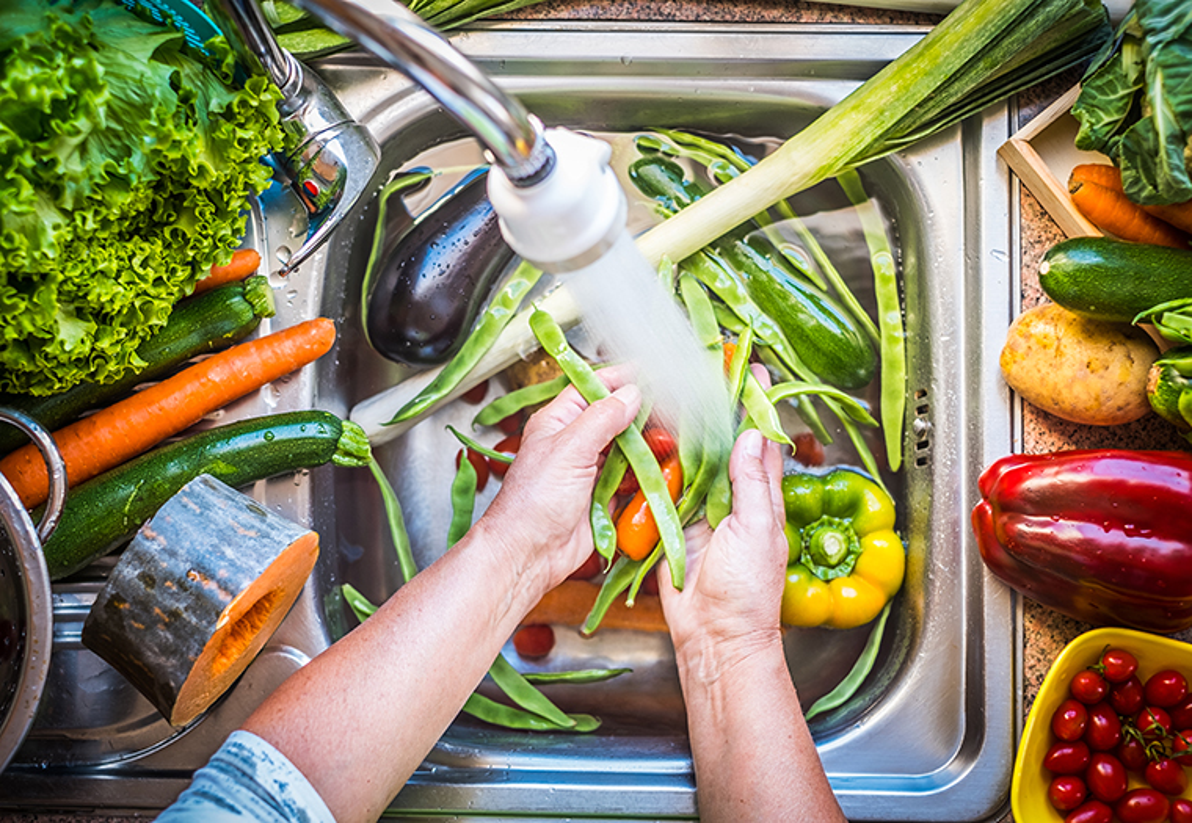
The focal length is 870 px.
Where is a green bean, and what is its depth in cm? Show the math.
Location: (885, 319)
Opposite edges: (854, 171), (897, 469)
Size in the image = sqrt((897 - 854)^2 + (469 - 171)^2) = 301 px
Real size ≈ 18.4 cm
Distance = focal length * real size / size in the image = 870 * 18.4 / 301 = 53.2 cm
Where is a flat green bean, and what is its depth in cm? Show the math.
Location: (625, 441)
Opposite edges: (540, 309), (681, 588)
Size in the image = sqrt((681 - 540)^2 + (588 - 309)^2) = 313 px
Real size ≈ 18.1 cm
Distance = focal length * real size / size in the image = 870 * 18.1 / 313 = 50.3 cm
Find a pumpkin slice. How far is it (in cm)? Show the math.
Location: (199, 594)
Opposite edges: (130, 682), (265, 510)
Size in the image = sqrt((265 - 130)^2 + (682 - 510)^2) = 219 px
Real size ≈ 11.1 cm
Distance = focal length * real size / size in the image = 870 * 11.1 / 219 = 44.1 cm
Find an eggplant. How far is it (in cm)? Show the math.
Location: (433, 275)
Opposite edges: (389, 358), (486, 170)
Size in the image = sqrt((486 - 389)^2 + (358 - 170)^2) = 212 px
Real size ≈ 13.0 cm
Distance = focal length * real size / size in the image = 870 * 13.0 / 212 = 53.3 cm
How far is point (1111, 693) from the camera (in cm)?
48.2
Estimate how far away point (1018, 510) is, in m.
0.472
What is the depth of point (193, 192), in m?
0.434
